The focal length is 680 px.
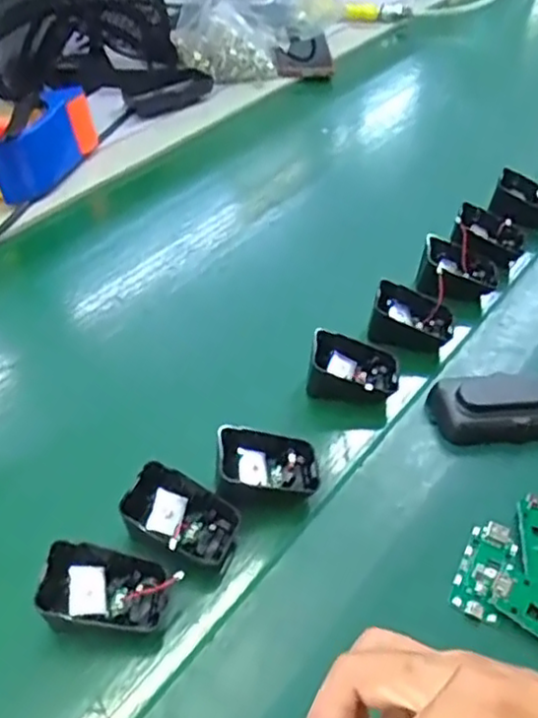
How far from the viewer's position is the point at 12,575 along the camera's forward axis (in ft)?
1.823

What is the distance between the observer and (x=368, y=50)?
1.086 m

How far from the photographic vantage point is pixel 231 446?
0.444 meters

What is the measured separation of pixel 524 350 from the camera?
55.6 centimetres

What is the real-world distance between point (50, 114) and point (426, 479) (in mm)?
503

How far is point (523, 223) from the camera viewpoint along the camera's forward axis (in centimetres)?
68.5

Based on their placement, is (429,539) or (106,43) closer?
(429,539)

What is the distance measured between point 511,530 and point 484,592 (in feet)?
0.163

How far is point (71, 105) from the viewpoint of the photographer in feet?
2.267

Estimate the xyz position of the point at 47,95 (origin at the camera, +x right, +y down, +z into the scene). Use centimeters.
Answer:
(-22.8, -27.2, 70.3)

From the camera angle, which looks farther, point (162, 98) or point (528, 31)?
point (528, 31)

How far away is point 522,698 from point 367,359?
310mm

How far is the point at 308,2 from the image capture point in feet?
2.782

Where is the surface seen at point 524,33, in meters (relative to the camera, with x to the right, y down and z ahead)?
(0.525, -0.667, 1.395)

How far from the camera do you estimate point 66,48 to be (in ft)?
3.020

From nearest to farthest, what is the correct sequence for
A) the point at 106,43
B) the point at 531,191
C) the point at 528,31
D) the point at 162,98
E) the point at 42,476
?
1. the point at 42,476
2. the point at 531,191
3. the point at 162,98
4. the point at 106,43
5. the point at 528,31

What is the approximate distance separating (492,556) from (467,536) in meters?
0.019

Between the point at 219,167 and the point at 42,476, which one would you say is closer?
the point at 42,476

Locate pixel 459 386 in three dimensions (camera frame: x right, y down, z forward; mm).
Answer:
(138, 20, 491)

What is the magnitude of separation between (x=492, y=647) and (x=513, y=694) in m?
0.166

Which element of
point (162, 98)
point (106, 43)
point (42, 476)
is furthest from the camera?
point (106, 43)

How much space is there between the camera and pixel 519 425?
48.2cm

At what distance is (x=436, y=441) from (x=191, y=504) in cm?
17.9
